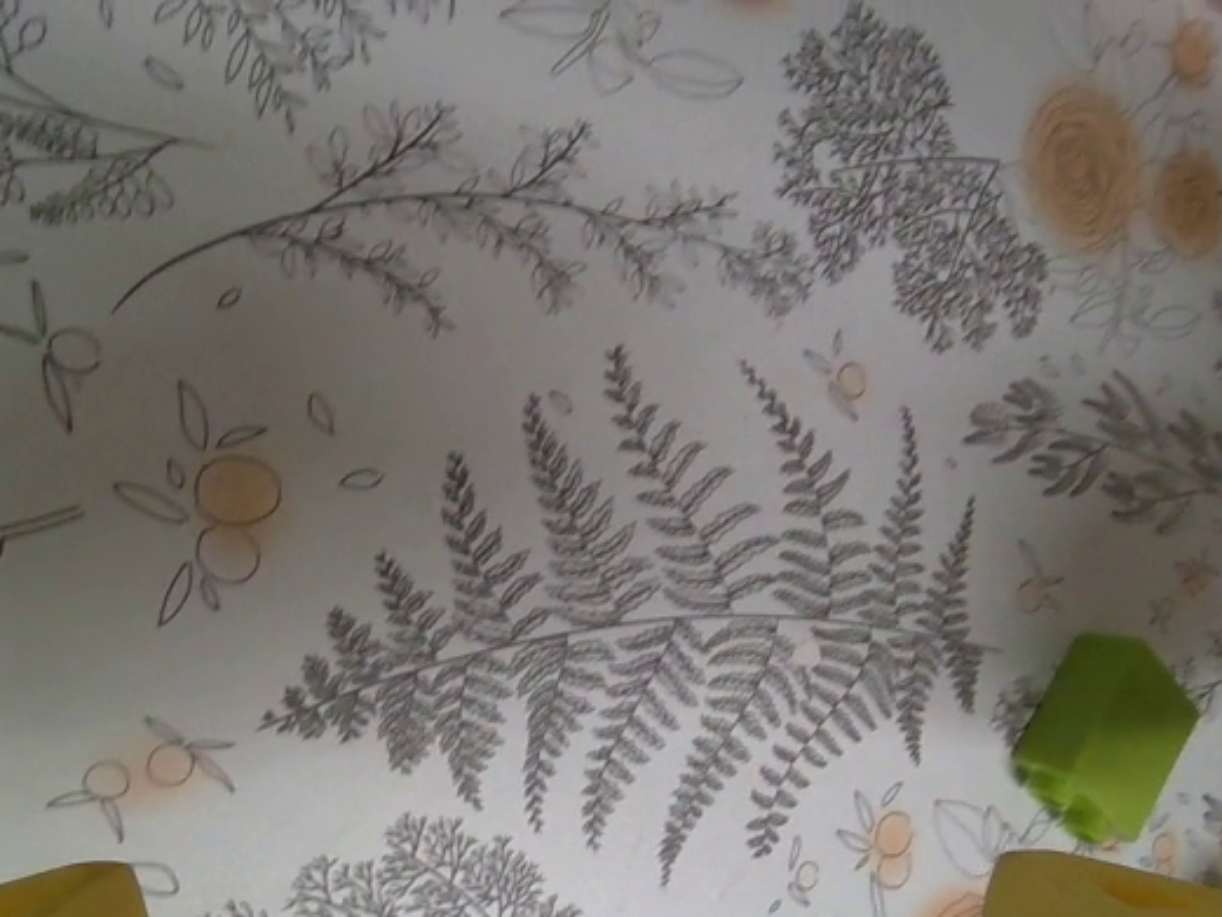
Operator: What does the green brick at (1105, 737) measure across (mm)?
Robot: 34 millimeters
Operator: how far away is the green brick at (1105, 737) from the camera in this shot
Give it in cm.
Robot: 20.6 centimeters
